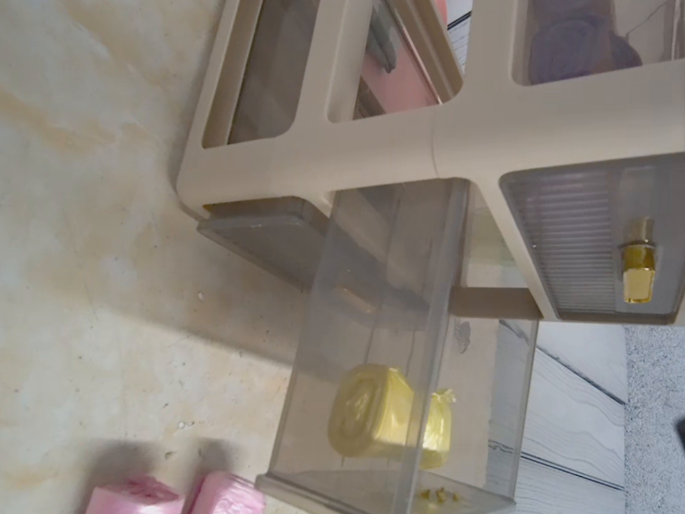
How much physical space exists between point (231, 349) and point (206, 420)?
0.128 ft

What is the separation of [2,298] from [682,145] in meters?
0.23

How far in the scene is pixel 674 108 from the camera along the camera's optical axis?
0.13 m

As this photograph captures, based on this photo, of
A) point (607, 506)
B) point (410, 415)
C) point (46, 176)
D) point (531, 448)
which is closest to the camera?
point (410, 415)

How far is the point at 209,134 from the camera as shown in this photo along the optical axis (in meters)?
0.24

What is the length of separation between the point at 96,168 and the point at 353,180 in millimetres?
114

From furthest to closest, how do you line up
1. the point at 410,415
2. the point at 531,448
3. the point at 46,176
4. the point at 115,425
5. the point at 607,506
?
the point at 531,448, the point at 607,506, the point at 115,425, the point at 46,176, the point at 410,415

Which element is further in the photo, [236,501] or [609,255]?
[236,501]

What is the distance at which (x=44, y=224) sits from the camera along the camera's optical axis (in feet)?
0.62

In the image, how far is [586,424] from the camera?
76.0 centimetres

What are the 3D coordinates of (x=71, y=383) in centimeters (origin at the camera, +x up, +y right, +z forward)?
(-5.0, -11.3, 19.5)

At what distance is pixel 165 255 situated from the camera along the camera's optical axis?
0.24 m

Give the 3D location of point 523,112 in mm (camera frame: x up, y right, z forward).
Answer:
(43, 59, 151)

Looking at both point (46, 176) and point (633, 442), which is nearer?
point (46, 176)

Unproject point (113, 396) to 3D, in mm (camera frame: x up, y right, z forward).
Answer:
(-59, -103, 210)

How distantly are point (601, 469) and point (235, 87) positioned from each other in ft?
2.59

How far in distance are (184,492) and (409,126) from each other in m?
0.21

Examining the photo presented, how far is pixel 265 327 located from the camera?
30.0 cm

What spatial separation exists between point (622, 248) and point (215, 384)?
0.704 feet

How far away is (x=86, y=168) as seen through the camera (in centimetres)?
20.4

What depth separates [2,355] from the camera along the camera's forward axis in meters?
0.17

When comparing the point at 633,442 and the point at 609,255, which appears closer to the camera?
the point at 609,255

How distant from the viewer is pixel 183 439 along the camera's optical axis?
0.24m
